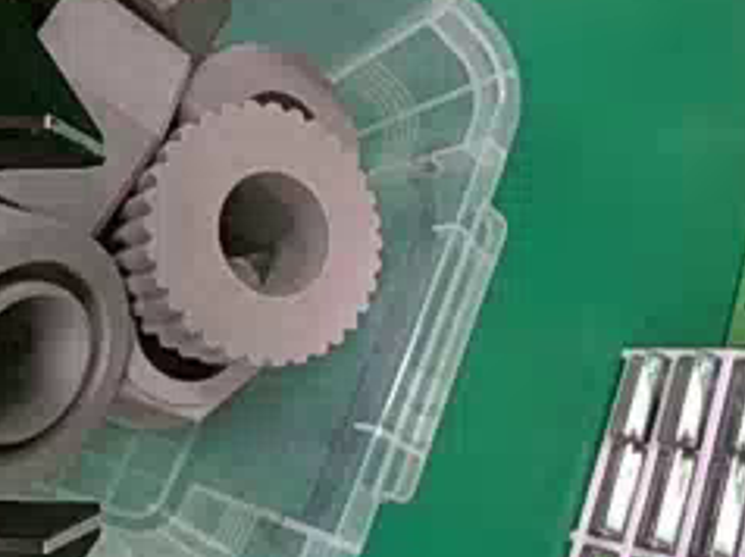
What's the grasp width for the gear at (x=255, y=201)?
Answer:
0.111 m.
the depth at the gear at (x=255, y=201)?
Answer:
0.301 m.
